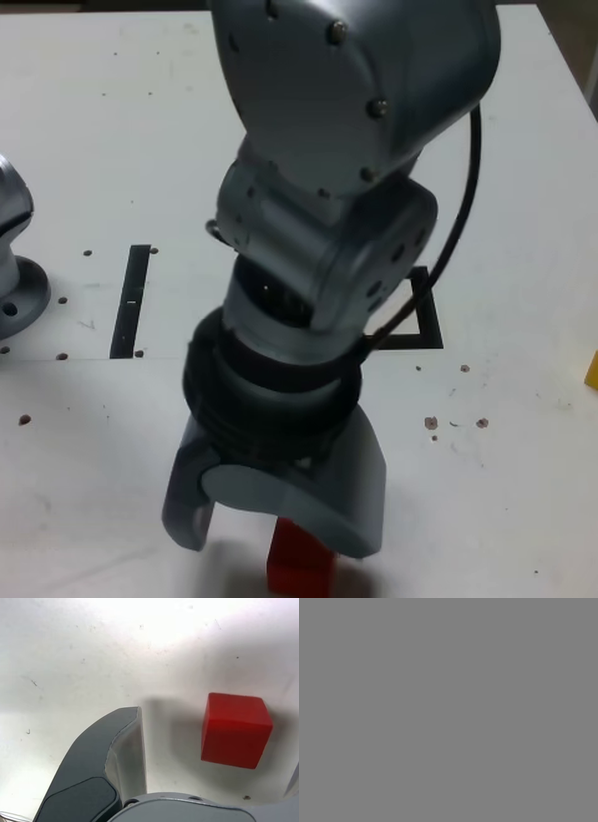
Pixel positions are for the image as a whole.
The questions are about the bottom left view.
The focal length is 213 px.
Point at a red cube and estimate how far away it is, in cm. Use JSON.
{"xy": [236, 730], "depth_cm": 14.2}
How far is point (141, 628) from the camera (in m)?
0.158
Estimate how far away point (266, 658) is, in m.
0.148
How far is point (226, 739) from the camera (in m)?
0.148
